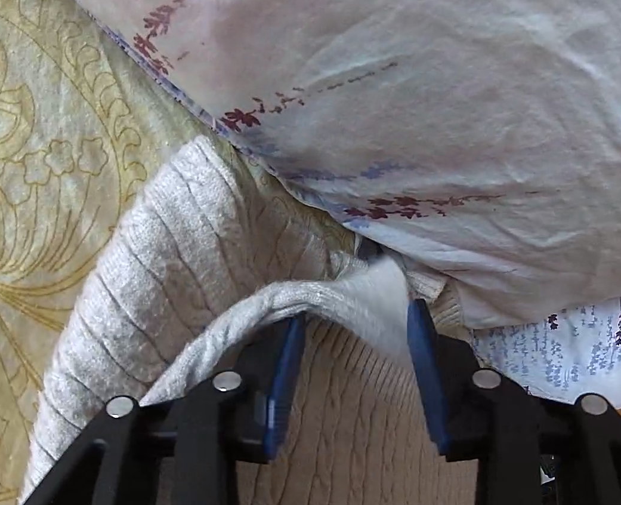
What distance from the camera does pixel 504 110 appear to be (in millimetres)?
74

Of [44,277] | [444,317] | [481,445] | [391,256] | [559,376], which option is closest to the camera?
[481,445]

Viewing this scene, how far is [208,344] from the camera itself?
3.79 inches

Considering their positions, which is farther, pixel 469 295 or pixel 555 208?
pixel 469 295

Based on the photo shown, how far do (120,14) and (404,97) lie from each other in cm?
8.2

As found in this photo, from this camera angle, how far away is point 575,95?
6.3 centimetres

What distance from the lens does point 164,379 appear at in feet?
0.29

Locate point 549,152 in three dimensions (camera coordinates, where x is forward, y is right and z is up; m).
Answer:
(0.081, 0.064, 0.026)

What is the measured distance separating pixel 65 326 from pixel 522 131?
5.42 inches

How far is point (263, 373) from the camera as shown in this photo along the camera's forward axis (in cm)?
8.3

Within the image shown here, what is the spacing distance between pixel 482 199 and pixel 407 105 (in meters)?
0.05

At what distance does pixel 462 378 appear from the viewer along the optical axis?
78 millimetres

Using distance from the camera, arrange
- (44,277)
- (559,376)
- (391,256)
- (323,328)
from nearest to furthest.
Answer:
(44,277), (323,328), (391,256), (559,376)

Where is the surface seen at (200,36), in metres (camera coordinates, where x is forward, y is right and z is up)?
(0.077, -0.029, 0.052)

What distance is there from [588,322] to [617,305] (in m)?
0.04

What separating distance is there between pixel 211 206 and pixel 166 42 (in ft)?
0.16

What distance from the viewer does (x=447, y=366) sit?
8.2cm

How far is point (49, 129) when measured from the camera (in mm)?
89

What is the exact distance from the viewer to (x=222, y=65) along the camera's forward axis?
0.09 m

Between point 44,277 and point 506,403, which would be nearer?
point 506,403

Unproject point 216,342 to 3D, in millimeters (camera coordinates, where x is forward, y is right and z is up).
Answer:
(97, -26, -25)

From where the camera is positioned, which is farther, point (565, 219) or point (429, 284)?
point (429, 284)
